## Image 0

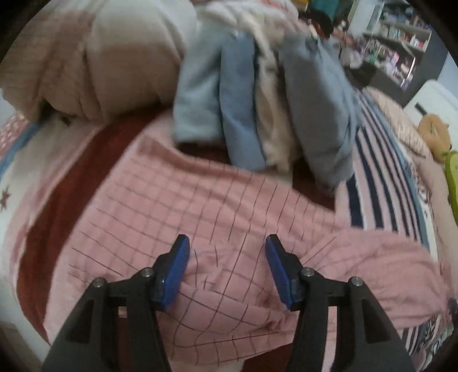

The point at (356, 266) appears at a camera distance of 14.8 centimeters.
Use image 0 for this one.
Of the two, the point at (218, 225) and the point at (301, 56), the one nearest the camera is the point at (301, 56).
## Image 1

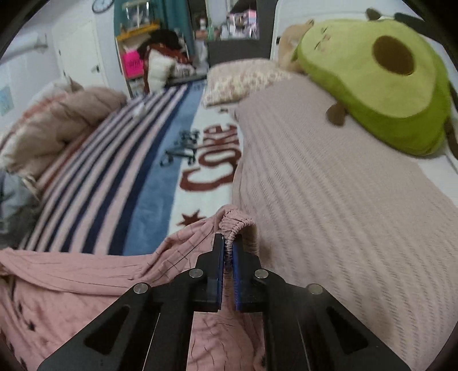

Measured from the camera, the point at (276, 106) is 28.2 centimeters away.
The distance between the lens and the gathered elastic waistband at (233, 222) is 12.5 centimeters.
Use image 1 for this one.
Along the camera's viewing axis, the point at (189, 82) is 133.9 centimeters out.
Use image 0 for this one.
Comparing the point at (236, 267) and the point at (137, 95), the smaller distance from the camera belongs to the point at (236, 267).
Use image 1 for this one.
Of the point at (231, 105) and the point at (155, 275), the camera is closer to the point at (155, 275).
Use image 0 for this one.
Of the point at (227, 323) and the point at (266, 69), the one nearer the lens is the point at (227, 323).
